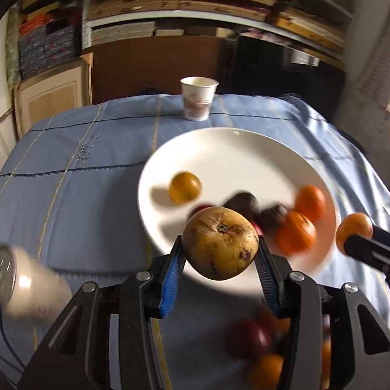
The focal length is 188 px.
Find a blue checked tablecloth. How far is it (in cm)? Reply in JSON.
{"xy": [69, 177], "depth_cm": 22.5}
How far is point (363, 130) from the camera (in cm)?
110.8
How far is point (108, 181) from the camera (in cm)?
23.4
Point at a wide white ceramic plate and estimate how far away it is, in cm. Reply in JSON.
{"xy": [237, 152], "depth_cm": 30.0}
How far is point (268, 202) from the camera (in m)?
0.25
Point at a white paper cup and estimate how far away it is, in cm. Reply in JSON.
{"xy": [199, 99], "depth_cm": 33.1}
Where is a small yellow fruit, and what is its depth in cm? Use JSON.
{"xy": [185, 186], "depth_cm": 20.3}
